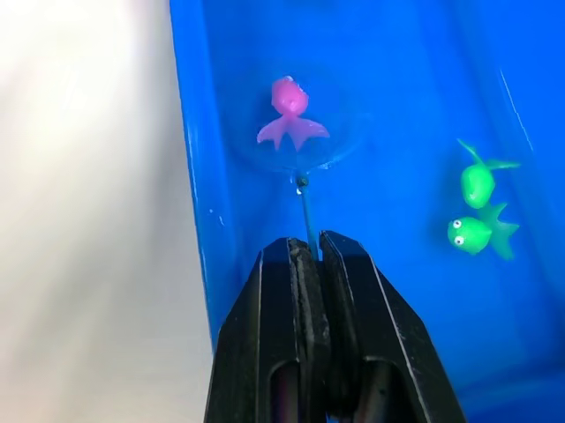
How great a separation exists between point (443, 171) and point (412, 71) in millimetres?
57

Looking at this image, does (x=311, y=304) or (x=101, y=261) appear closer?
(x=311, y=304)

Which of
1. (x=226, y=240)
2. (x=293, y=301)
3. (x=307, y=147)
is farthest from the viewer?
(x=307, y=147)

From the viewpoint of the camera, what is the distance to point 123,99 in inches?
7.37

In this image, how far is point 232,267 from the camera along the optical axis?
9.4 centimetres

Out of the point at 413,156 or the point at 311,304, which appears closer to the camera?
the point at 311,304

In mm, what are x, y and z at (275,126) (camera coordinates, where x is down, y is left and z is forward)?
(-34, 3, 140)

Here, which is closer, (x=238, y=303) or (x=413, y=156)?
(x=238, y=303)

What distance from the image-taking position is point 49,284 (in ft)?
0.53

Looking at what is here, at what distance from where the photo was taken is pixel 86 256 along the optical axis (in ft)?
0.54

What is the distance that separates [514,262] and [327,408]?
0.15 meters

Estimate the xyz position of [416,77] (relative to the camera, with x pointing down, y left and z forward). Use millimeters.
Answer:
(-72, -72, 185)

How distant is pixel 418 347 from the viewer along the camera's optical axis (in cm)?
5.8

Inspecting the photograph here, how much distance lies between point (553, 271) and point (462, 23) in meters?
0.14

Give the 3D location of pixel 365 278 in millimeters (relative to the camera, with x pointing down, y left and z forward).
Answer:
(13, -16, 68)

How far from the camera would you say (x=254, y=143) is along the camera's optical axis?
0.471ft

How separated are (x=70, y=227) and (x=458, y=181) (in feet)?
0.64

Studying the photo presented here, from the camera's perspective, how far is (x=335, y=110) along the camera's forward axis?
6.76 inches

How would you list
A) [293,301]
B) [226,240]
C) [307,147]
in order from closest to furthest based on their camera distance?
[293,301] < [226,240] < [307,147]

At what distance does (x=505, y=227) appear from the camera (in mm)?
172

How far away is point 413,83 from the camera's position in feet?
0.60

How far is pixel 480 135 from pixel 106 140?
0.648 ft

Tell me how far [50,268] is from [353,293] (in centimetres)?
15.7
